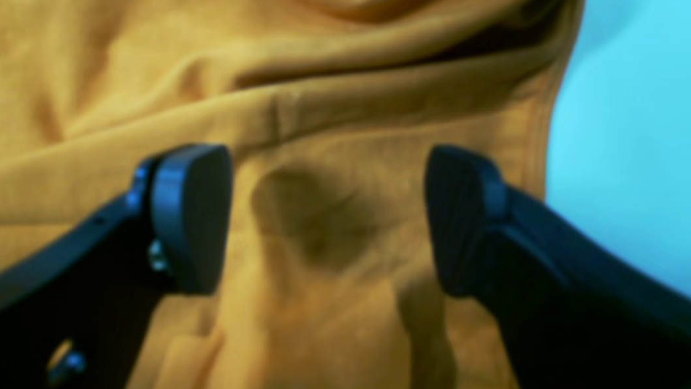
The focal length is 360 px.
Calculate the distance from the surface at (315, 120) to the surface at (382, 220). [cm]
4.5 cm

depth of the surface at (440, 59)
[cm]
13.7 cm

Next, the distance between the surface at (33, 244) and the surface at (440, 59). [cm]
15.6 cm

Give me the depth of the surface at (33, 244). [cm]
11.2 cm

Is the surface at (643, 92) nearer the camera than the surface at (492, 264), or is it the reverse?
The surface at (492, 264)

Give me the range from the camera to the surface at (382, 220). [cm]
13.8 cm

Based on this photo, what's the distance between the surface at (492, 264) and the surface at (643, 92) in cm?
13.6 cm

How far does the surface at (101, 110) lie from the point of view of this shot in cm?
13.5 cm

